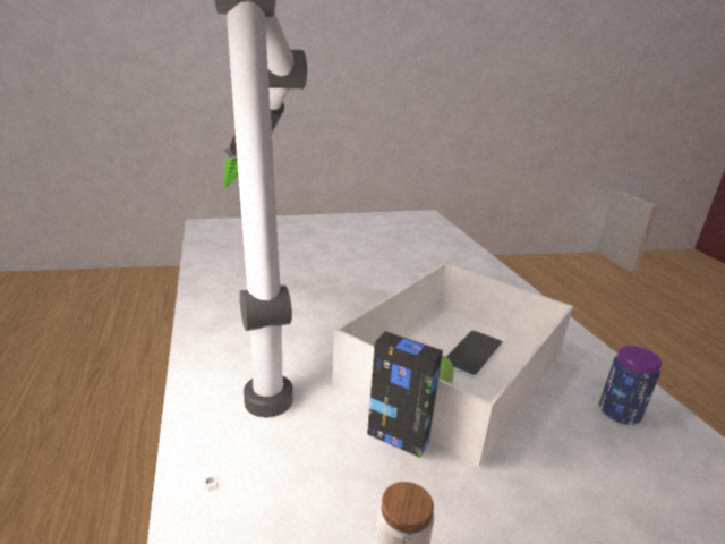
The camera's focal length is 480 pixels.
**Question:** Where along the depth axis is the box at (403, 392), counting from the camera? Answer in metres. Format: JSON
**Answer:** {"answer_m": 0.724}

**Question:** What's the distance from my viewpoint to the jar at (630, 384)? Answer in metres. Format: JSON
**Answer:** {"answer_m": 0.816}

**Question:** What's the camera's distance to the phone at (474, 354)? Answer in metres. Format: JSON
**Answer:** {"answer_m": 1.003}

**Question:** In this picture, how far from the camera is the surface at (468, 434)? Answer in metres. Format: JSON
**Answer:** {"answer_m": 0.741}

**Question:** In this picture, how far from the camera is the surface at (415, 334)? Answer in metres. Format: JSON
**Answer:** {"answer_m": 1.072}

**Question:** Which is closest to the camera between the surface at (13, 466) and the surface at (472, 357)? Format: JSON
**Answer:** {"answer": "surface at (472, 357)"}

